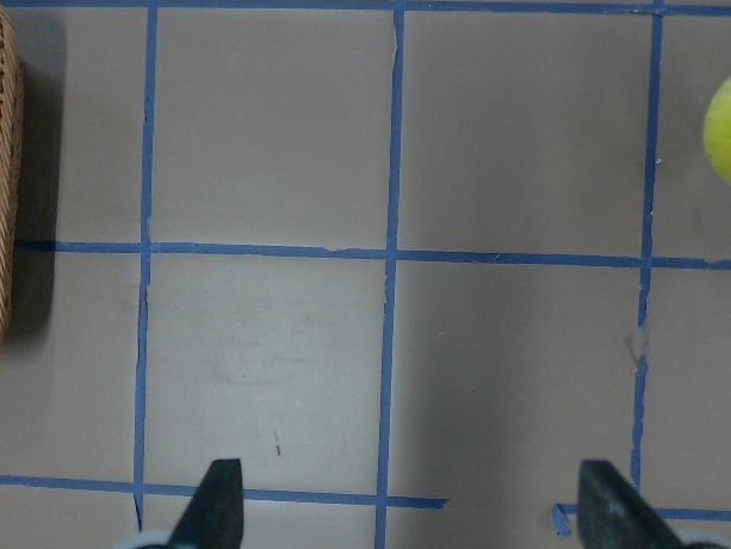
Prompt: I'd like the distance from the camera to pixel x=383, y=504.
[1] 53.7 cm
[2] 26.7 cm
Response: 1

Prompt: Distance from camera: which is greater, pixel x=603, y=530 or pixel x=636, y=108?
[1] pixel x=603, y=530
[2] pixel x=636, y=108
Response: 2

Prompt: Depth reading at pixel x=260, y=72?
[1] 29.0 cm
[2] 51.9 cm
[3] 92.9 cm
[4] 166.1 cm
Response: 2

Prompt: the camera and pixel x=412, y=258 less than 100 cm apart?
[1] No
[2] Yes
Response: 2

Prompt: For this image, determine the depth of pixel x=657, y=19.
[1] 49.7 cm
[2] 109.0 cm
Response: 1

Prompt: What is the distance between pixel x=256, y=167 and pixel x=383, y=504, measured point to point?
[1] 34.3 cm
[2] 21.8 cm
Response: 1

